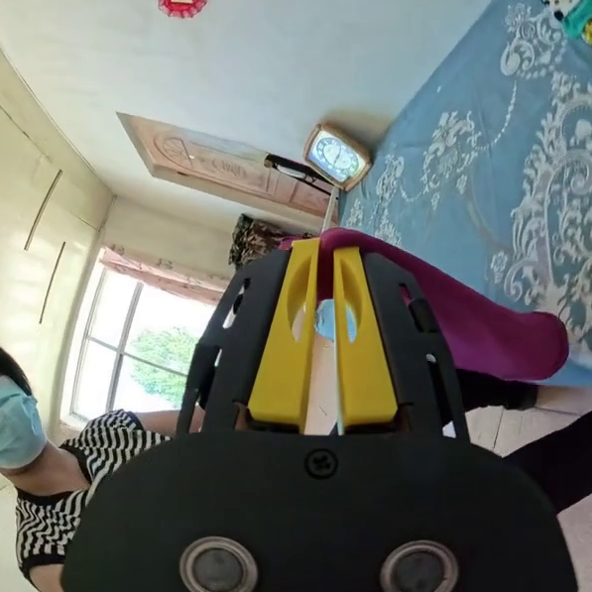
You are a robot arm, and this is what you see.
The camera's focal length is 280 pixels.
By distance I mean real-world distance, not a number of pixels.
**Give me the direct distance from the spot at pixel (250, 244) to the spot at pixel (196, 269).**
approximately 124 centimetres

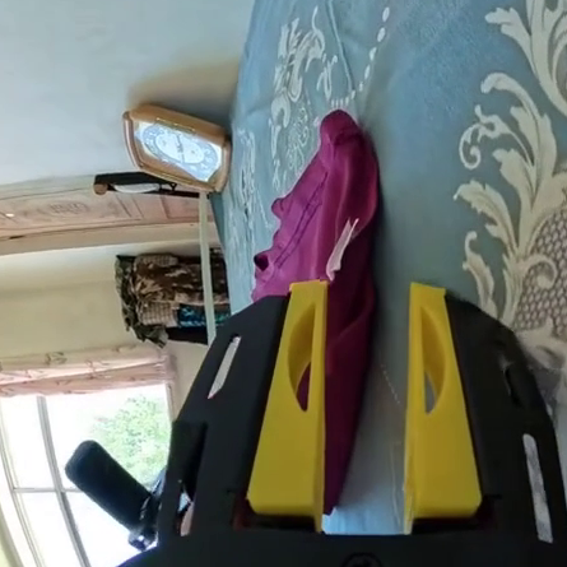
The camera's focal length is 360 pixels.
**Give me the direct distance from the spot at pixel (312, 86) to the spot at pixel (474, 194).**
approximately 31 centimetres

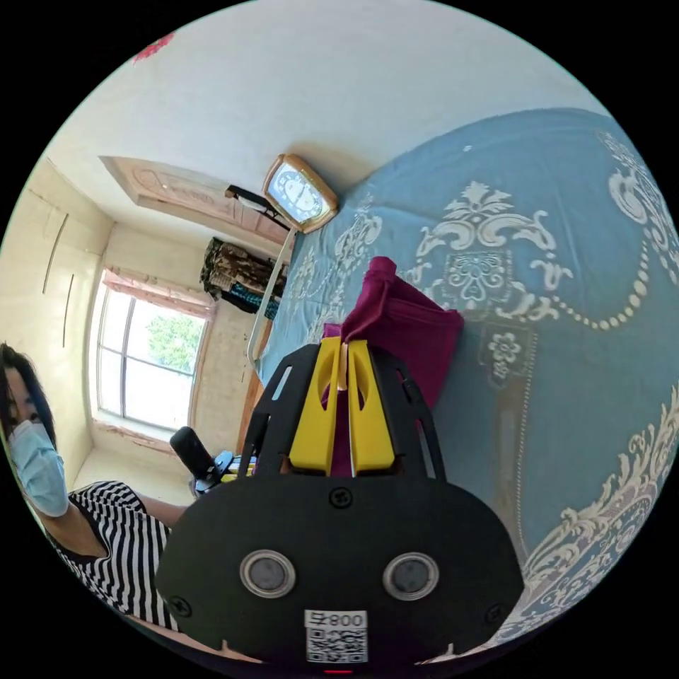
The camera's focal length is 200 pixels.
**Give me the direct distance from the spot at pixel (490, 266) to the spot at pixel (211, 321).**
approximately 356 centimetres

